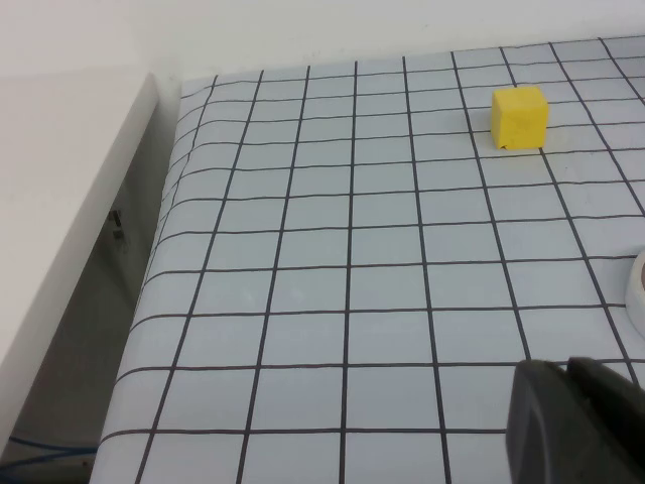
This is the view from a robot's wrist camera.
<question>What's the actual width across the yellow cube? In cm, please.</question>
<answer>4.1 centimetres.</answer>
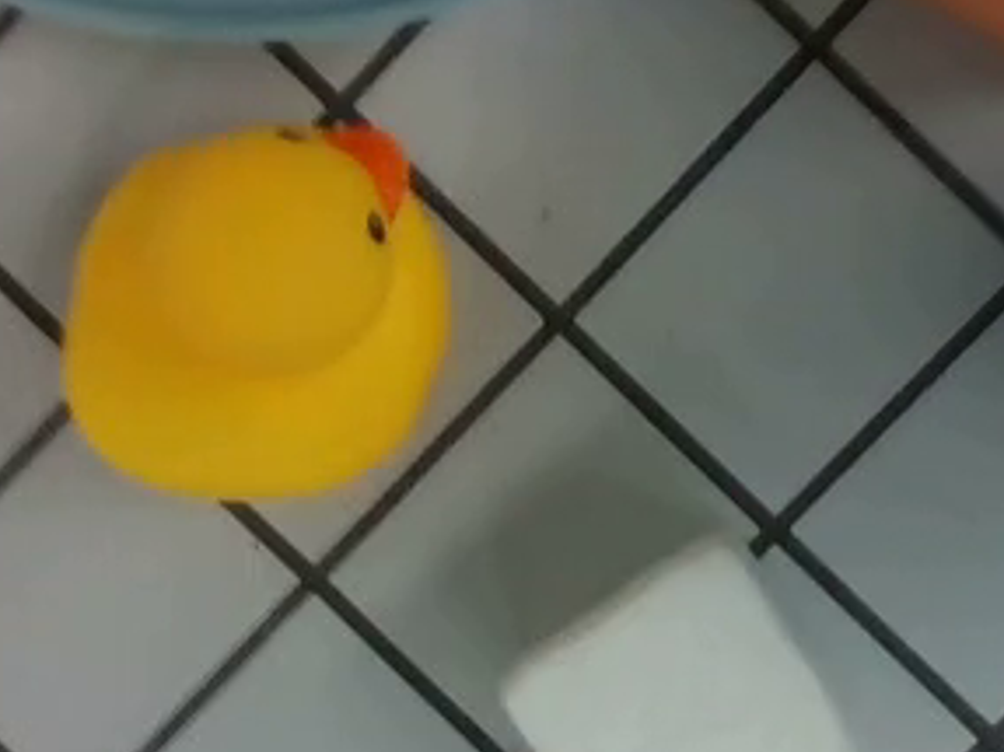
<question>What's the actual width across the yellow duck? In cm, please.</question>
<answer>4.8 centimetres.</answer>
